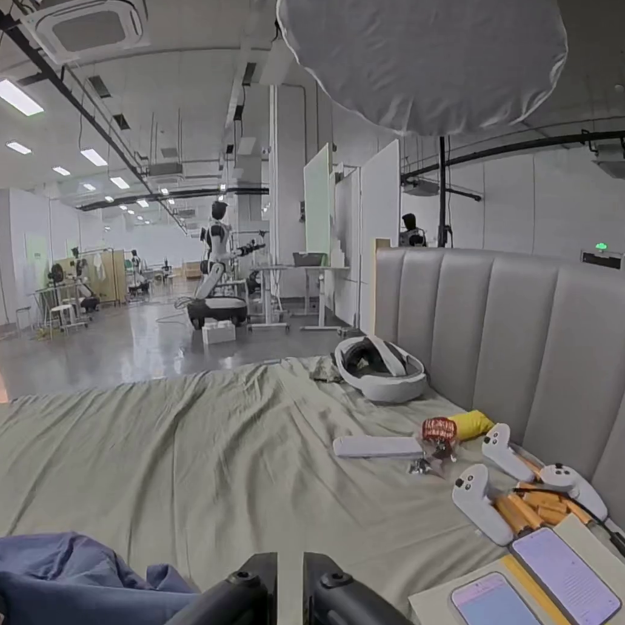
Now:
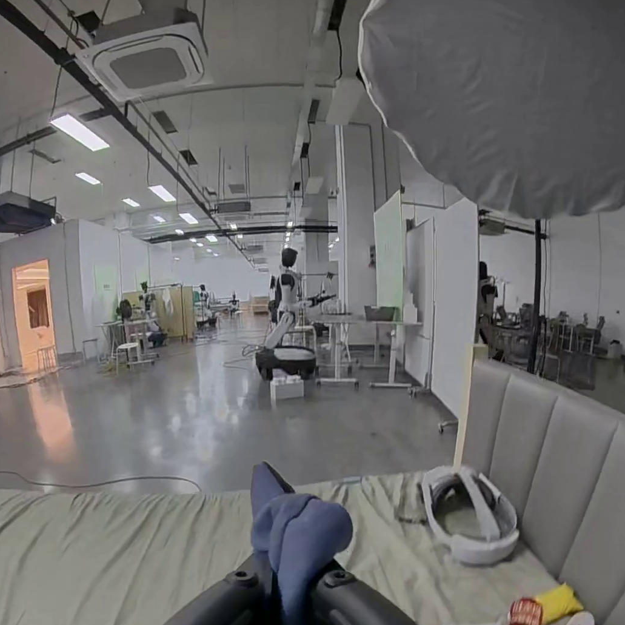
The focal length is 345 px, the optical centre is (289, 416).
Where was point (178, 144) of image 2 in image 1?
[112, 109]
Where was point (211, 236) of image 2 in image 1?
[143, 201]
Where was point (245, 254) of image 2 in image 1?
[176, 219]
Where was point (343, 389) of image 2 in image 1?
[274, 333]
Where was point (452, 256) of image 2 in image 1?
[375, 201]
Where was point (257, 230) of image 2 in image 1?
[189, 194]
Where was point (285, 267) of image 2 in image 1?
[215, 219]
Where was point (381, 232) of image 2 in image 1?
[310, 187]
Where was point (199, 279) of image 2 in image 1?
[131, 246]
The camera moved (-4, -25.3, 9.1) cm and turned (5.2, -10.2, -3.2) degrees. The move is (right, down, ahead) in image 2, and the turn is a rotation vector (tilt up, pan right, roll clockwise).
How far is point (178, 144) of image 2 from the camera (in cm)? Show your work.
Match in image 1: (112, 109)
Lens distortion: too large to triangulate
Depth ≈ 516.7 cm
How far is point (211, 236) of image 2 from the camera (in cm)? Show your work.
Match in image 1: (143, 201)
Lens distortion: too large to triangulate
Depth ≈ 610.3 cm
